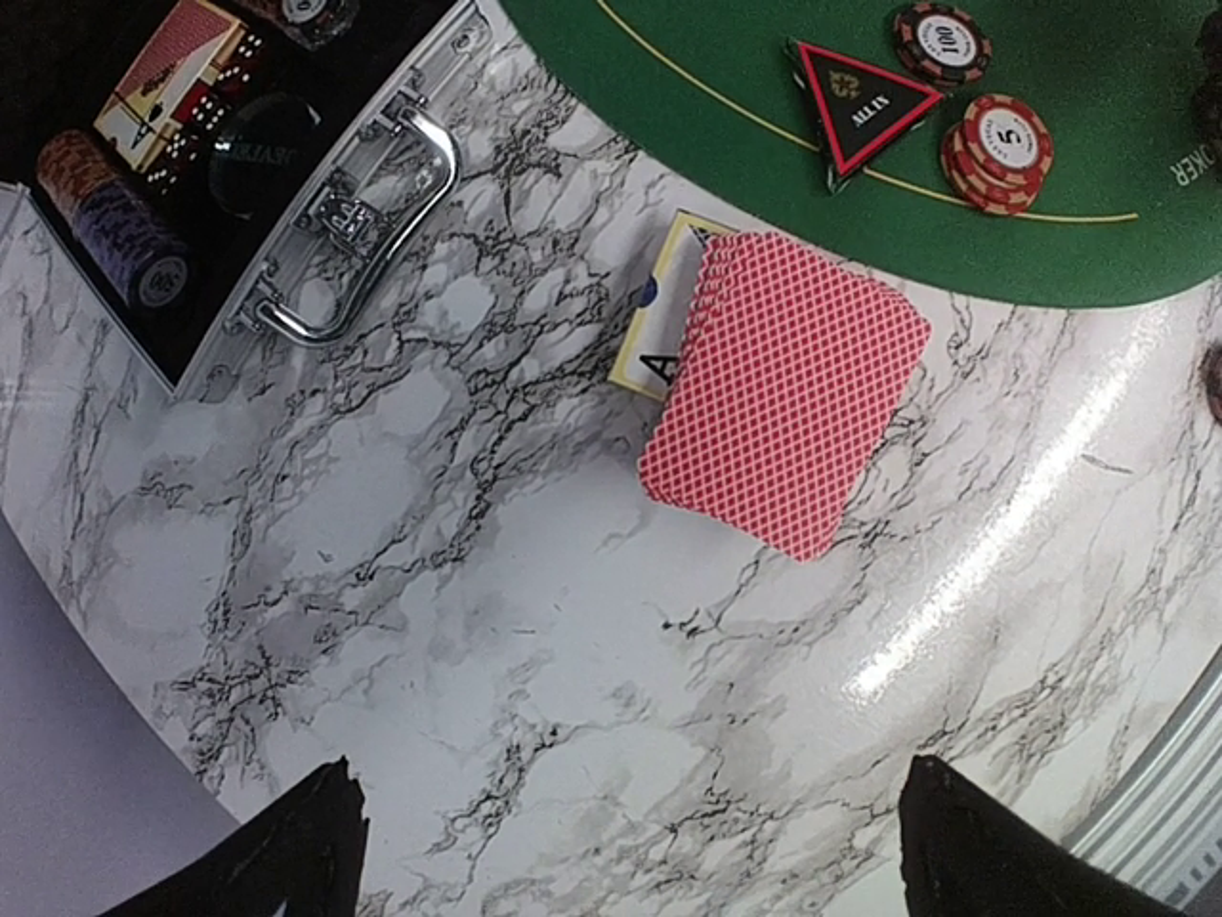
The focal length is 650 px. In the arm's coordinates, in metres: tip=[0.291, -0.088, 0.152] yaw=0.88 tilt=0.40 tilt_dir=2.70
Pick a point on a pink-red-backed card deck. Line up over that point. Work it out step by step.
Pink-red-backed card deck: pixel (783, 392)
Where the gripper would land: (670, 596)
Gap right in the picture ≈ 0.037 m
Gap up in the picture ≈ 0.072 m
Picture right, in the arm's axes = (cos(yaw), sin(yaw)) = (cos(0.88), sin(0.88)) = (0.637, 0.771)
Picture up, in the arm's axes = (-sin(yaw), cos(yaw)) = (-0.771, 0.637)
Move = gap right · picture right + gap up · picture up = 0.037 · (0.637, 0.771) + 0.072 · (-0.771, 0.637) = (-0.032, 0.074) m
Goal = tip + move = (0.291, -0.088) + (-0.032, 0.074) = (0.259, -0.014) m
Length of the move = √((-0.032)² + 0.074²) = 0.081 m
Lined up before the move (within 0.02 m)? 0.081 ≥ 0.02, so no
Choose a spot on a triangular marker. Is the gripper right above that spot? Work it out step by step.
Triangular marker: pixel (863, 94)
Where the gripper would land: (670, 596)
Gap right in the picture ≈ 0.081 m
Gap up in the picture ≈ 0.190 m
Picture right, in the arm's axes = (cos(yaw), sin(yaw)) = (cos(0.88), sin(0.88)) = (0.637, 0.771)
Picture up, in the arm's axes = (-sin(yaw), cos(yaw)) = (-0.771, 0.637)
Move = gap right · picture right + gap up · picture up = 0.081 · (0.637, 0.771) + 0.190 · (-0.771, 0.637) = (-0.095, 0.183) m
Goal = tip + move = (0.291, -0.088) + (-0.095, 0.183) = (0.196, 0.095) m
Length of the move = √((-0.095)² + 0.183²) = 0.206 m
Lined up (within 0.02 m)? 0.206 ≥ 0.02, so no
